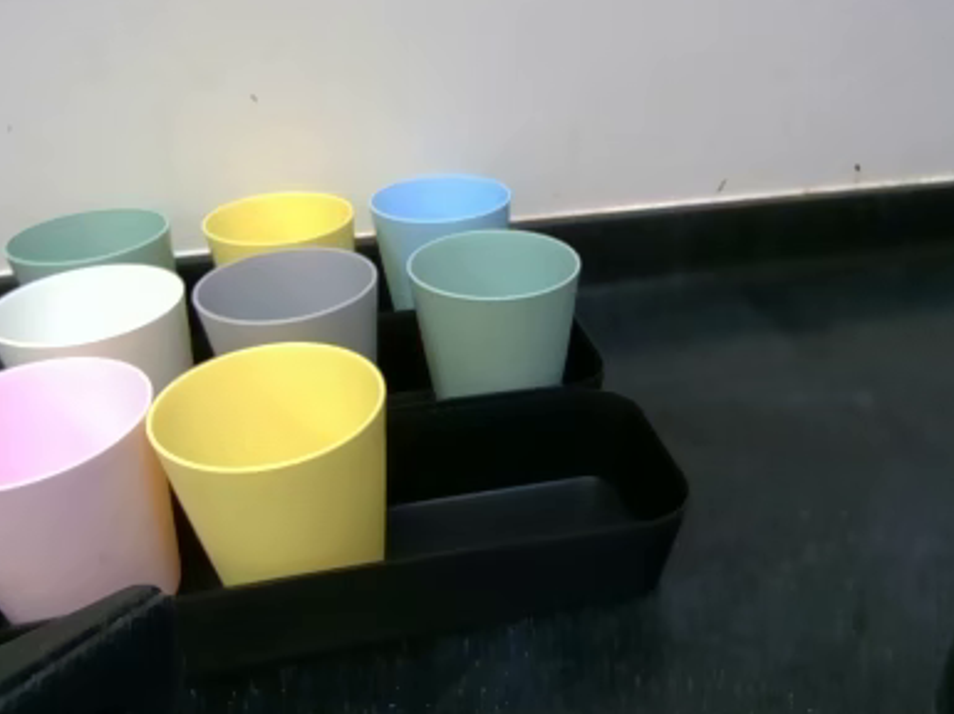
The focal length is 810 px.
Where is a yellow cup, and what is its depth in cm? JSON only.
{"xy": [268, 422], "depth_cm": 28.6}
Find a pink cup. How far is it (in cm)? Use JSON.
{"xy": [35, 521], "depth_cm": 22.7}
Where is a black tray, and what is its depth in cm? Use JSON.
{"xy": [538, 492], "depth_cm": 34.6}
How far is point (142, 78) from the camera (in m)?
0.405
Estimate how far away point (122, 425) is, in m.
0.277
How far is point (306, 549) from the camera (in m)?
0.248
